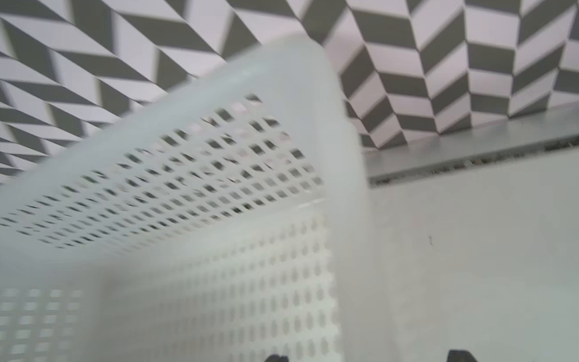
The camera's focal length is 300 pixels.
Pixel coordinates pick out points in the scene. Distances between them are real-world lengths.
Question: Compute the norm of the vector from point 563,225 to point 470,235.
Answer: 5.1 centimeters

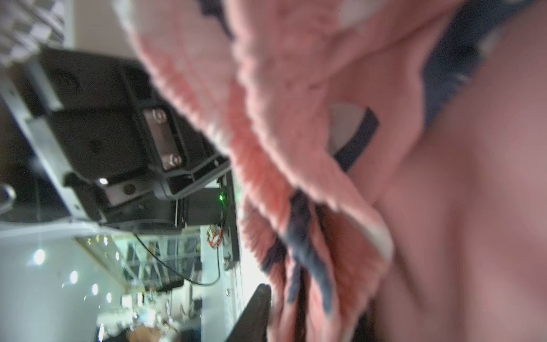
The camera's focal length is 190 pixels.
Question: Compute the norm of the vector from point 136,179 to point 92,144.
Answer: 2.2 centimeters

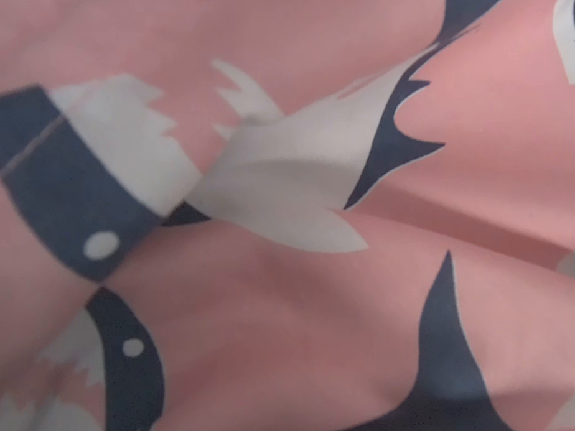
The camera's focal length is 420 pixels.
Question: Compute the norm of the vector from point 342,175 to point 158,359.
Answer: 6.4 centimeters

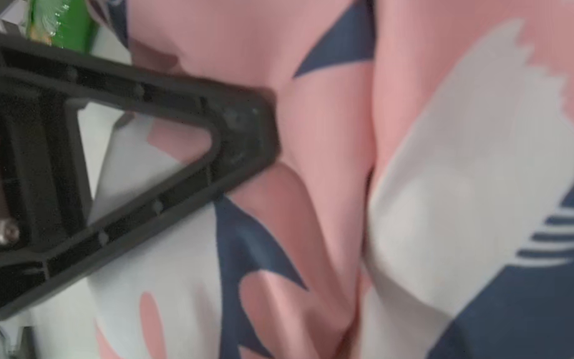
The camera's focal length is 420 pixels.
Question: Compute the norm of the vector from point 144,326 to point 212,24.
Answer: 6.3 centimeters

